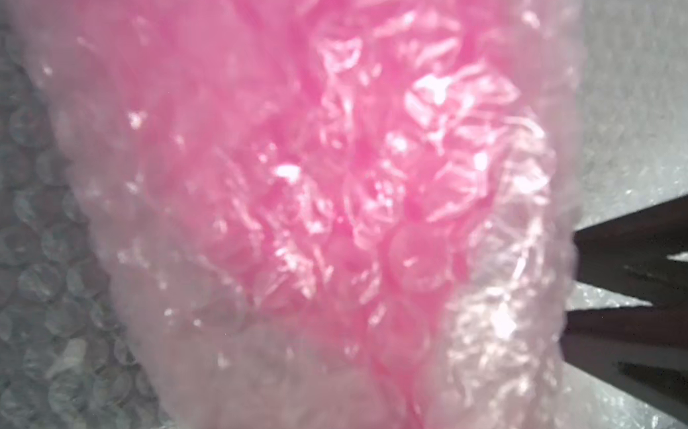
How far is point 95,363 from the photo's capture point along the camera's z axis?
0.12m

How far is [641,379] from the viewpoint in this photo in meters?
0.11

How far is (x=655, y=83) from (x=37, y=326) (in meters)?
0.24

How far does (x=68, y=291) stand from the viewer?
0.12 meters

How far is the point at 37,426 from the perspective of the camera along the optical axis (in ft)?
0.39

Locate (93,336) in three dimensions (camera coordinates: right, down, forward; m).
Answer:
(-0.066, 0.030, 0.121)

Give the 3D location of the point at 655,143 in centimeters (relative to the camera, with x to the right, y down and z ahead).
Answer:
(13.7, -2.9, 18.8)

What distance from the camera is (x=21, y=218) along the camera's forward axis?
0.11 m

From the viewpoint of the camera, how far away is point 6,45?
104 mm

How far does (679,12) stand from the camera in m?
0.19

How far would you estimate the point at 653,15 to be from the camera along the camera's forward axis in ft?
0.60

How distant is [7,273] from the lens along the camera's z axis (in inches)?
4.45

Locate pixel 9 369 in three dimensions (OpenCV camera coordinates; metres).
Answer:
(-0.084, 0.036, 0.116)
